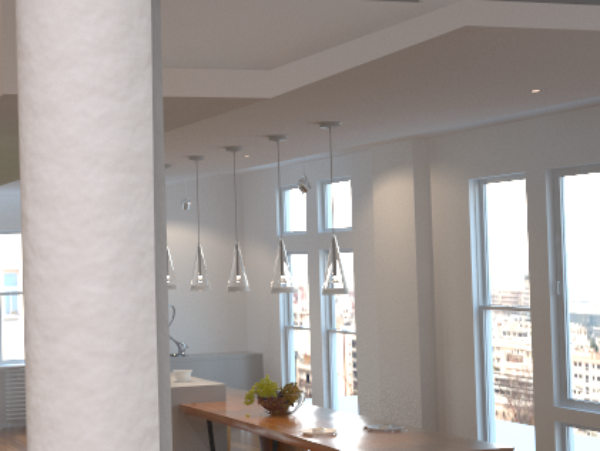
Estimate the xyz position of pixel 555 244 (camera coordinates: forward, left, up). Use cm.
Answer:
(927, -179, -14)

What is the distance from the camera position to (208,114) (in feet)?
14.8

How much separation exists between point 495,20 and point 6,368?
10055 mm

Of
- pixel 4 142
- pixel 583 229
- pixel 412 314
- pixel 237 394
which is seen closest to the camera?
pixel 4 142

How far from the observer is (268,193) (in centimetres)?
1361

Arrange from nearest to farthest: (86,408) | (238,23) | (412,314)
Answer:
(86,408), (238,23), (412,314)

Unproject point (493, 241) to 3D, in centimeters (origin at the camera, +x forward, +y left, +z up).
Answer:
(1007, -149, -13)

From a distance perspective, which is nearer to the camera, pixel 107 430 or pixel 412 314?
pixel 107 430

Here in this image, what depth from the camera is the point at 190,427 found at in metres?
9.29

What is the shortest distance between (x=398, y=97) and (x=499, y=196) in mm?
3813

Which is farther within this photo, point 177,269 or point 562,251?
point 177,269

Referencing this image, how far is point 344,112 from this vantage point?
22.5 ft

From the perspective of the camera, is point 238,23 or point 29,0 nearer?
point 29,0

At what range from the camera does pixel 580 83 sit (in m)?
6.11

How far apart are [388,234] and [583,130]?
101 inches

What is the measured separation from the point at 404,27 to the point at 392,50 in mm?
90

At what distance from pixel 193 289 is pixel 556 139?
2776mm

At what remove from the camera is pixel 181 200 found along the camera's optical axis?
13.2 metres

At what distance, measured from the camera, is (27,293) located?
2.88 feet

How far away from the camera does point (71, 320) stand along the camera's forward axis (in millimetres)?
854

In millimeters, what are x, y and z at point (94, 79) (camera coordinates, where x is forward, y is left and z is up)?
(859, 141, 101)

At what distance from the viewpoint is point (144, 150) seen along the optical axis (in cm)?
88

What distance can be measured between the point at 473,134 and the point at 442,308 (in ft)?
4.81
